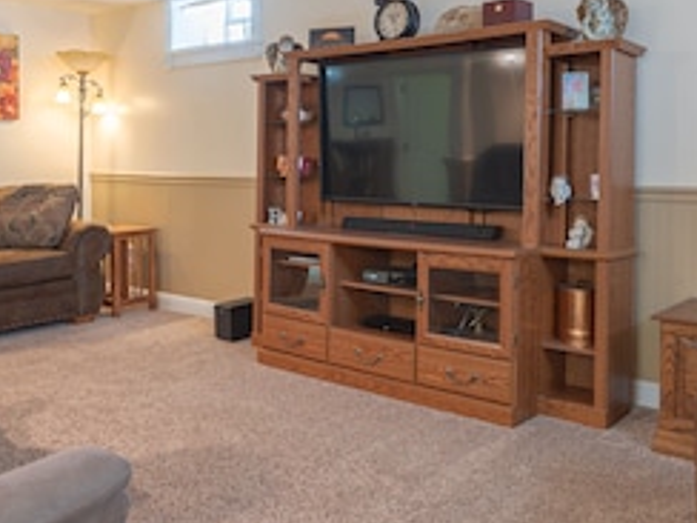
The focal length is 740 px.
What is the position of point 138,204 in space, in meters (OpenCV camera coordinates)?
(-1.61, -0.47, 5.68)

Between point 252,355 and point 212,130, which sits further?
point 212,130

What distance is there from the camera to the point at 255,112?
467 cm

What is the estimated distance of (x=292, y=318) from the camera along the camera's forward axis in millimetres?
3937

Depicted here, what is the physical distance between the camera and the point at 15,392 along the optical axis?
357 centimetres

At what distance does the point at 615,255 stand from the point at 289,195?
1757 millimetres

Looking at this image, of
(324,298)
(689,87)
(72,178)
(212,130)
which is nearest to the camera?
(689,87)

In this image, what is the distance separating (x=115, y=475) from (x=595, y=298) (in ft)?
7.92

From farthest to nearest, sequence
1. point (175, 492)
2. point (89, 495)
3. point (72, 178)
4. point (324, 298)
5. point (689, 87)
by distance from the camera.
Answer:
point (72, 178) → point (324, 298) → point (689, 87) → point (175, 492) → point (89, 495)

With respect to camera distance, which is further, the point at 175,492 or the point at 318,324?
the point at 318,324

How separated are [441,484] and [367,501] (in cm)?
29

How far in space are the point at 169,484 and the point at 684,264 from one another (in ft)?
7.59

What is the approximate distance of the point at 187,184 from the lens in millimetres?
5282

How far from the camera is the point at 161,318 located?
5159mm

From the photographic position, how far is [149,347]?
14.4 ft

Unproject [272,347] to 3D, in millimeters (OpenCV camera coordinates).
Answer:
(-403, 431, 4024)

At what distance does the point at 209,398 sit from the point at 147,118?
2.82 m

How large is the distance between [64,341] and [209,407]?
61.9 inches

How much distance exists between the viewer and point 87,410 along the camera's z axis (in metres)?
3.35

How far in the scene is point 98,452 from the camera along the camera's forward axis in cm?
131

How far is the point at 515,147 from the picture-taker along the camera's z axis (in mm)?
3311

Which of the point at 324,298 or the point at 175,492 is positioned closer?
the point at 175,492

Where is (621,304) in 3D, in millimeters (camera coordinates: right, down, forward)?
(1187, 168, 3260)
